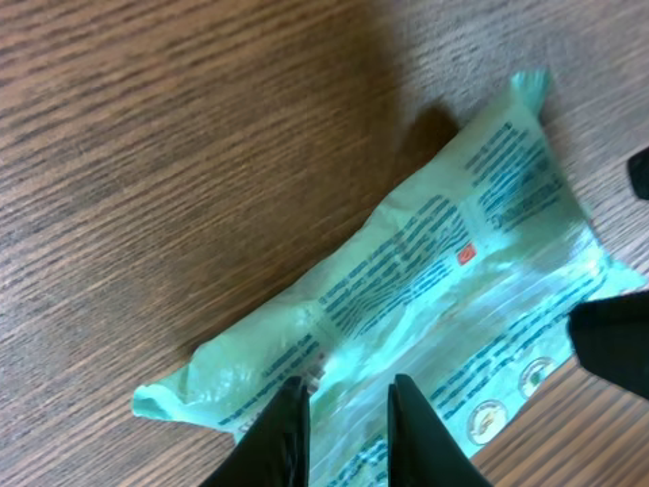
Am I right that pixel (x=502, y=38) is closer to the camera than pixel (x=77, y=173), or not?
No.
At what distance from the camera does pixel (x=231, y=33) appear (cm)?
11.0cm.
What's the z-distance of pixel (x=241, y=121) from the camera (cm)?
11.4cm.
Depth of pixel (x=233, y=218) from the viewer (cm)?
11.7cm.
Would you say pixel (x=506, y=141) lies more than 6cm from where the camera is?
Yes.
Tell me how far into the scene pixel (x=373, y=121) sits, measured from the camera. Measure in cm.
12.4cm.
